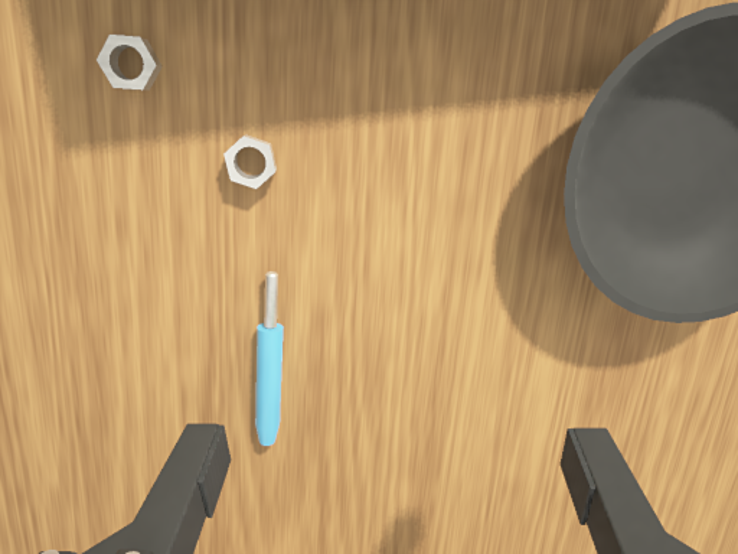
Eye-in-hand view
Estimate, in the real 3D scene, the distance from the spot at column 188, row 349 to the plug located at column 268, row 365. Tell me briefly.
2.7 centimeters or so.

The nut located at column 242, row 176 — depth? Tell me briefly.
15.3 centimeters, roughly.

Is the plug located at column 268, row 365 out past 10 centimeters from the camera? (yes/no)
Yes.

What is the true 3D distance from the spot at column 172, row 168 to the nut located at column 242, row 176? Tell me briefly.
Roughly 2.2 centimeters.

Estimate the real-world distance between the bowl located at column 663, row 175 and the spot at column 544, row 303. Tell me briefly.
Close to 5.4 centimeters.

